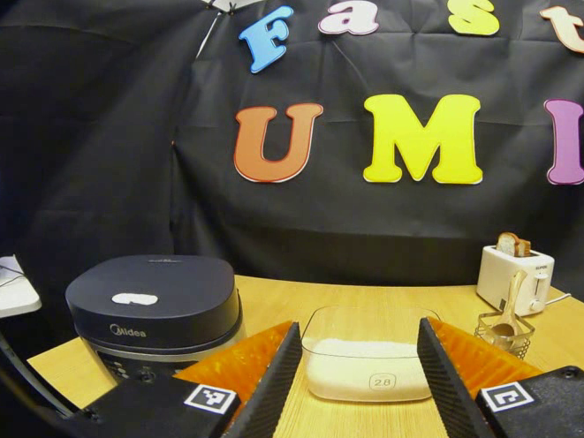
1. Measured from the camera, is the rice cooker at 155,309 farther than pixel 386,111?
no
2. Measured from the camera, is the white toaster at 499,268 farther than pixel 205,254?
no
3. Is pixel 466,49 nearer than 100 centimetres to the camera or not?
yes
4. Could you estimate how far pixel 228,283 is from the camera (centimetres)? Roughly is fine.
33 centimetres
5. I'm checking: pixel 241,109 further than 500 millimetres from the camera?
yes
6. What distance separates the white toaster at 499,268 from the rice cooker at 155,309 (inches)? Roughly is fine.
26 inches
